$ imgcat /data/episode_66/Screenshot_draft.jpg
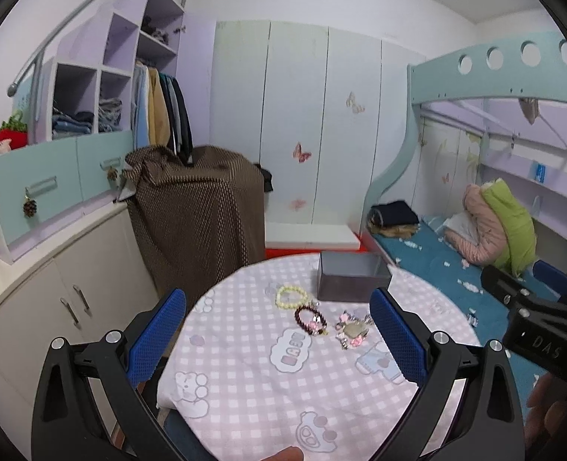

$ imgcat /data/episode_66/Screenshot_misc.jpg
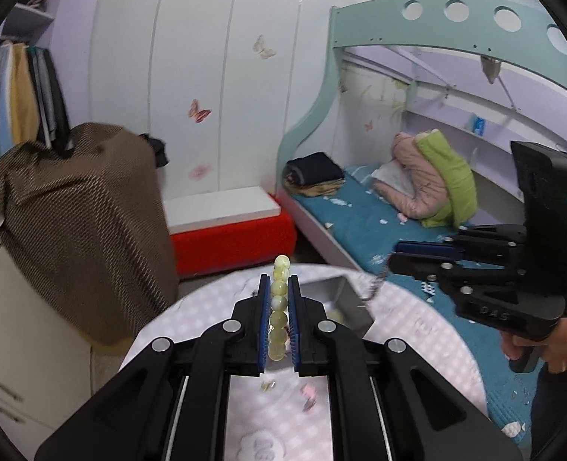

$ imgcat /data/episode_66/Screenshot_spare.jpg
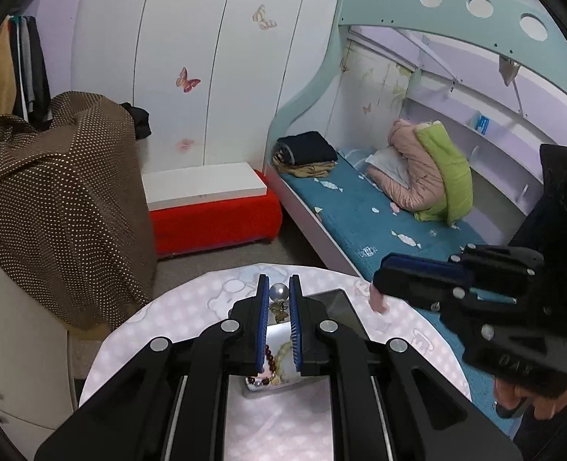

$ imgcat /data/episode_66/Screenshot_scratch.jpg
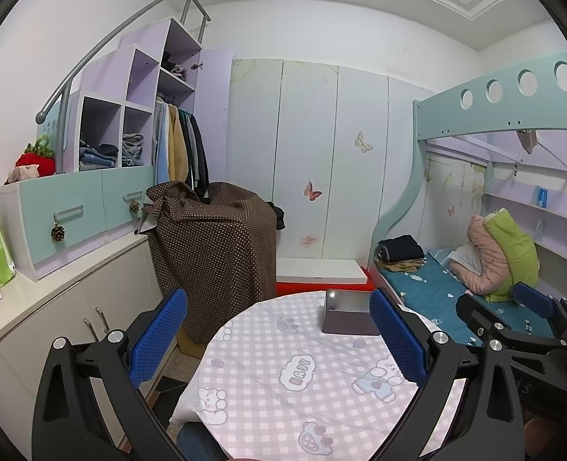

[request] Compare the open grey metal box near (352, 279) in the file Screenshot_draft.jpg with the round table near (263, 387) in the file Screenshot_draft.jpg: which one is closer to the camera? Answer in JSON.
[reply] {"result": "round table"}
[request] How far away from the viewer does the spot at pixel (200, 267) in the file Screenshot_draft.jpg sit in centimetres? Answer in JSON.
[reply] {"result_cm": 88.3}
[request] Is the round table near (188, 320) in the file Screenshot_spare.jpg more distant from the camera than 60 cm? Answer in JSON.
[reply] {"result": false}
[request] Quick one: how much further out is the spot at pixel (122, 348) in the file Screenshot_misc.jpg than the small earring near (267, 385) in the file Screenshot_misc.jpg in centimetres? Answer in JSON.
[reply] {"result_cm": 42.5}
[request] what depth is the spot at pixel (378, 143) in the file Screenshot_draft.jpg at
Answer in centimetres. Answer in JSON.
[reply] {"result_cm": 141.3}
